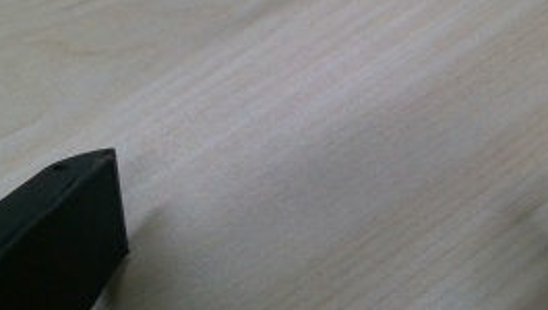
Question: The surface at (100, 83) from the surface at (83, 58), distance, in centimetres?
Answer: 1.0 centimeters

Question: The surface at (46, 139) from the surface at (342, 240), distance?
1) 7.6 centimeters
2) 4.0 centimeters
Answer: 1)

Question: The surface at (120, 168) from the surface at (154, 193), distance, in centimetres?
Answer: 1.1 centimeters

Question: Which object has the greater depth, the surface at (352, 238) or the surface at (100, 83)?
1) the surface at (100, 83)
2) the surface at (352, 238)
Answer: 1)

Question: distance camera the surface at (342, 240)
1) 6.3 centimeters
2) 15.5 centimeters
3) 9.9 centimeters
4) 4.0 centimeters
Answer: 3)

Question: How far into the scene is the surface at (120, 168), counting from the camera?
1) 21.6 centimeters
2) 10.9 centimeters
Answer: 2)

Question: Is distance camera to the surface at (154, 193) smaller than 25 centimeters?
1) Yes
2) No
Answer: 1)

